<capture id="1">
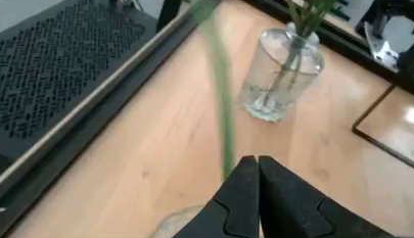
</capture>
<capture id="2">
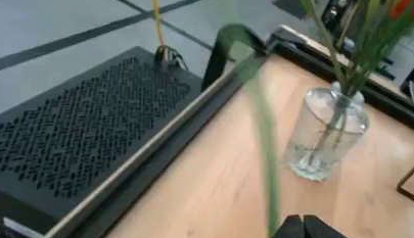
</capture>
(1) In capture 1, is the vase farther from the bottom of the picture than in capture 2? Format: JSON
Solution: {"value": "yes"}
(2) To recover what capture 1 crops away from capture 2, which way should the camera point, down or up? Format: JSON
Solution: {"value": "up"}
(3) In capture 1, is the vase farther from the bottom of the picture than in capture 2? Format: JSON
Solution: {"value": "yes"}
